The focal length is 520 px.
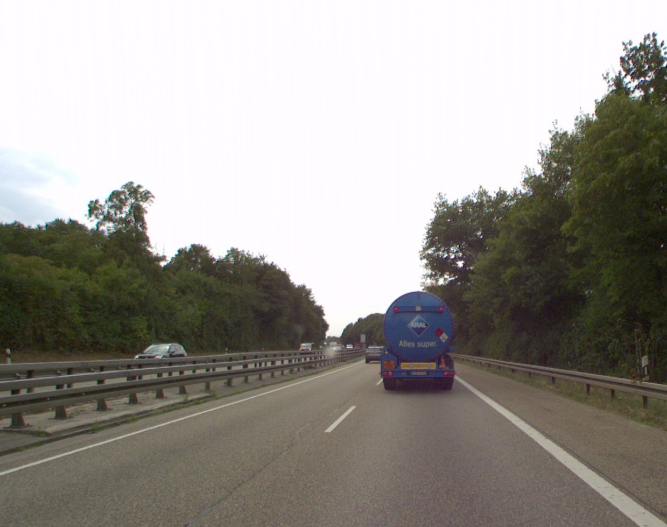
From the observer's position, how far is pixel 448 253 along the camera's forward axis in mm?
54505

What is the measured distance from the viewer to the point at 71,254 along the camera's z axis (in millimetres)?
76626

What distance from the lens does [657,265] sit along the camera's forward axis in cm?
1513

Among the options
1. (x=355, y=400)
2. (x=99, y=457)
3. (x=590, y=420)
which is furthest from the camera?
(x=355, y=400)

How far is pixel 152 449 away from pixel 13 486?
220 cm

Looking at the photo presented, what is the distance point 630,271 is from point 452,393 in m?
7.45

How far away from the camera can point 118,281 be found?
47894mm

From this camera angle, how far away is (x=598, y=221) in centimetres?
1654

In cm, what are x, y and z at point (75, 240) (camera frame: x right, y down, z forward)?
(-3385, -237, 7828)

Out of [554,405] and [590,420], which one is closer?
[590,420]

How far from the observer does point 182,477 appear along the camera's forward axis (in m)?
6.03

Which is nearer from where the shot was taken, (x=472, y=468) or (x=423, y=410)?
(x=472, y=468)

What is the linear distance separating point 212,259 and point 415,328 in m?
70.9

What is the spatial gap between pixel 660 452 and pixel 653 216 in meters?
12.5

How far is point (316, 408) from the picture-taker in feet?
42.8

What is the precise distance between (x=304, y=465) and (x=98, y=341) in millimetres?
39865

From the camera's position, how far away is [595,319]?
2109 centimetres

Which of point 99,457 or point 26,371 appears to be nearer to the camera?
point 99,457

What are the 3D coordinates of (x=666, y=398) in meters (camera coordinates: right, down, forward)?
(6.68, 2.60, 9.31)

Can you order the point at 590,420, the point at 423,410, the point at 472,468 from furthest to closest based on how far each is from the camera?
1. the point at 423,410
2. the point at 590,420
3. the point at 472,468

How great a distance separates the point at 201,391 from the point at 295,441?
36.8 feet

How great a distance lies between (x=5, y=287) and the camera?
34.4 meters

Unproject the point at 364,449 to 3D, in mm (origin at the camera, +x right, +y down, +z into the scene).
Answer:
(469, 2694, 7427)
